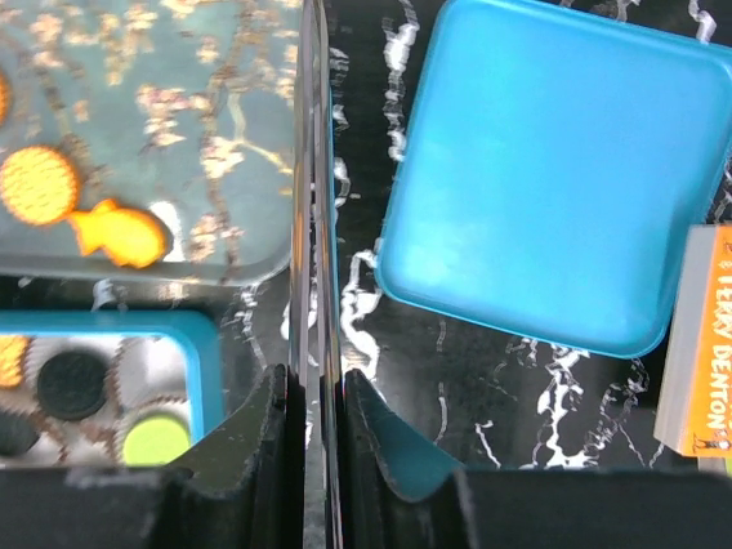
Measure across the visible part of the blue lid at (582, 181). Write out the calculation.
True size ≈ 18.9 cm
Edge pixels: (408, 137), (706, 212)
Size in the image = sqrt((706 - 408)^2 + (212 - 137)^2) = 307 px
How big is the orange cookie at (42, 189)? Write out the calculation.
True size ≈ 4.8 cm
Edge pixels: (9, 156), (66, 213)
Size in the image = sqrt((66 - 9)^2 + (213 - 156)^2) = 81 px
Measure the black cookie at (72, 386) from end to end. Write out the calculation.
True size ≈ 4.5 cm
Edge pixels: (72, 351), (72, 420)
Size in the image = 420 - 351 = 69 px
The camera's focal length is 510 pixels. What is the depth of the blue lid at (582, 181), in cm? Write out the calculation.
Depth = focal length * true size / size in the image = 510 * 18.9 / 307 = 31.4 cm
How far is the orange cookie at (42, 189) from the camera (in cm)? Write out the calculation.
Depth = focal length * true size / size in the image = 510 * 4.8 / 81 = 30.2 cm
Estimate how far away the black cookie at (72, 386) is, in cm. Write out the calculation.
Depth = focal length * true size / size in the image = 510 * 4.5 / 69 = 33.3 cm
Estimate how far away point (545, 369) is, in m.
0.334
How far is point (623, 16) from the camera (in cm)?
29.2
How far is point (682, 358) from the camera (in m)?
0.290
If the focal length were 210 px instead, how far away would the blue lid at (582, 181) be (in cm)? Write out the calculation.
Depth = focal length * true size / size in the image = 210 * 18.9 / 307 = 12.9 cm
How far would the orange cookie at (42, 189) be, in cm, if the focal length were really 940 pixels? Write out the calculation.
Depth = focal length * true size / size in the image = 940 * 4.8 / 81 = 55.7 cm
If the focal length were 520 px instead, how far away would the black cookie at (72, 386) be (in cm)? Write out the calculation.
Depth = focal length * true size / size in the image = 520 * 4.5 / 69 = 33.9 cm
